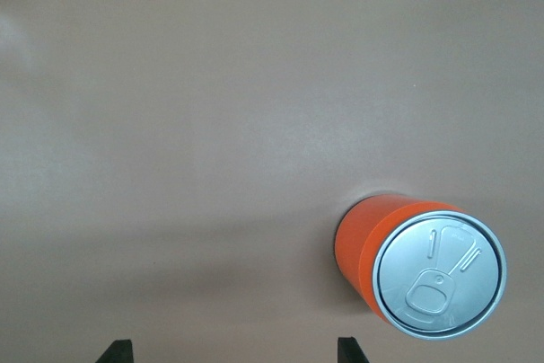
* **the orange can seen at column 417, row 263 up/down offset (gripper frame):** Down by 1.1 in.
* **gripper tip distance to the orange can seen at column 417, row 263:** 13.3 in.
